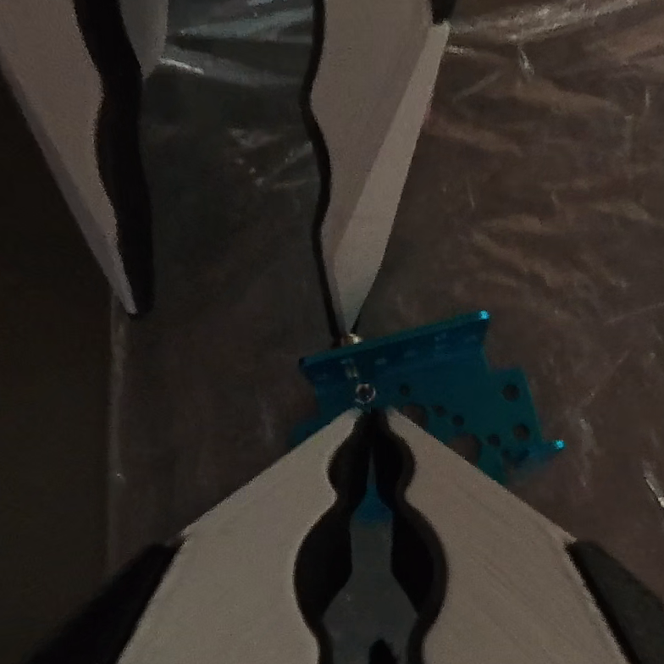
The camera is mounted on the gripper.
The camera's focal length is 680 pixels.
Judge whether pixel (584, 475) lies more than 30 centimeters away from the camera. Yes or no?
No.
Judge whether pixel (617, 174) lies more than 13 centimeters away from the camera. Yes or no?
Yes.
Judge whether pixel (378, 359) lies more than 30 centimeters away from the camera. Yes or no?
No.
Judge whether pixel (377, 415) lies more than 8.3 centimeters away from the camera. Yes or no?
Yes.
